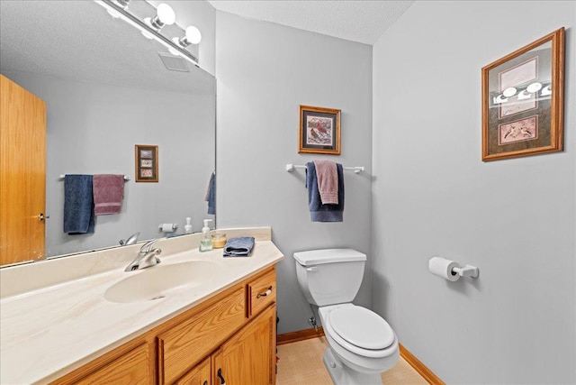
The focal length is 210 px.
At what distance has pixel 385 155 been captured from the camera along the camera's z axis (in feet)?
5.32

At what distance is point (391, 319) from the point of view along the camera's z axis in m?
1.58

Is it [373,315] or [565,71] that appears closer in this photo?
[565,71]

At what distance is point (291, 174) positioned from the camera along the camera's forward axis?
1.59 meters

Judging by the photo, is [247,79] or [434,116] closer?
[434,116]

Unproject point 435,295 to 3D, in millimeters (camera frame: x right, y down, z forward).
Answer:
(877, 612, 1230)

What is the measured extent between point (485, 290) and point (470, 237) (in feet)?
0.82

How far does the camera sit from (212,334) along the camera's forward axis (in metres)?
0.76

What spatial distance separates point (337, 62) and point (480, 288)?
1742 millimetres

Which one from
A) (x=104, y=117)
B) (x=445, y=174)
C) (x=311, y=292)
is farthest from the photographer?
(x=311, y=292)

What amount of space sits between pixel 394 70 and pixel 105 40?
5.77 ft

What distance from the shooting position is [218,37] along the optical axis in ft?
4.75

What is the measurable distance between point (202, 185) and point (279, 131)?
681mm

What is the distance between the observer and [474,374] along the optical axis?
3.37 feet

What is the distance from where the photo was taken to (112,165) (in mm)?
1002

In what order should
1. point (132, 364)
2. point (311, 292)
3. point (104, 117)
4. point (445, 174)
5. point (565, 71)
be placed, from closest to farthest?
point (132, 364), point (565, 71), point (104, 117), point (445, 174), point (311, 292)

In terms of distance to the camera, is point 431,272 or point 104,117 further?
point 431,272

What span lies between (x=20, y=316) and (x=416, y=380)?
74.4 inches

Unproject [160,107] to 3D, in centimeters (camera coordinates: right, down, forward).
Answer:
(-72, -48, 116)

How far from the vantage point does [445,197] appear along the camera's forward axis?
117cm

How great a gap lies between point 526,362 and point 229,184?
171 cm

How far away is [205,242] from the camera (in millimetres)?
1248

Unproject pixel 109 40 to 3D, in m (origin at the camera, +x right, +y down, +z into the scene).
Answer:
(-0.86, -0.73, 1.00)
